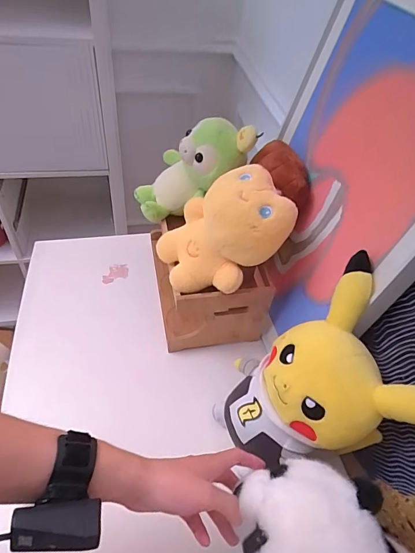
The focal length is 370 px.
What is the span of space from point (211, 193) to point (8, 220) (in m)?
0.869

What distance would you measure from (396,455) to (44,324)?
2.278 feet

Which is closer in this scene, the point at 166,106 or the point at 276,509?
the point at 276,509

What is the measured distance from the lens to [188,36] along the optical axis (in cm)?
111.9

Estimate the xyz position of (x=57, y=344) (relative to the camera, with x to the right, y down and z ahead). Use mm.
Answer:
(-322, 146, 801)

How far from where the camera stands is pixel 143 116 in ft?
5.061

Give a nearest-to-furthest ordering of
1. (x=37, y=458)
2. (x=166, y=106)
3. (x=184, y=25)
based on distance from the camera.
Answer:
(x=37, y=458)
(x=184, y=25)
(x=166, y=106)

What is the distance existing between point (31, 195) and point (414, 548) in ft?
4.422

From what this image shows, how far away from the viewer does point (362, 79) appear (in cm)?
57.3

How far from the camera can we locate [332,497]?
37.3 cm

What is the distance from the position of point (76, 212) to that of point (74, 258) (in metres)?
0.533

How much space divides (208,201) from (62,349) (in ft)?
1.502

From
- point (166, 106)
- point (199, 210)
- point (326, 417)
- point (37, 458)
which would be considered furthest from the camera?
point (166, 106)

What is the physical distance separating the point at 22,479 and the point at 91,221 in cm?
117.1

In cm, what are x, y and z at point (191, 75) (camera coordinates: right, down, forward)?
(-5.8, -70.8, 131.0)

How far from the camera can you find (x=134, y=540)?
1.763ft

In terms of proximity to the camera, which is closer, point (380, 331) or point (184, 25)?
point (380, 331)

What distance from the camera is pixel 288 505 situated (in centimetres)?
37.1

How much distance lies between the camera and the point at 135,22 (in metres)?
1.070

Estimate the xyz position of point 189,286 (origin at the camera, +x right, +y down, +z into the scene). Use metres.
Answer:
(-0.030, 0.016, 0.636)

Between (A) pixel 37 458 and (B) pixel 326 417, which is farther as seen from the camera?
(B) pixel 326 417

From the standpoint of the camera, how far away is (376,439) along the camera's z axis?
54.2 cm

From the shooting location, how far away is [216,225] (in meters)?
0.600
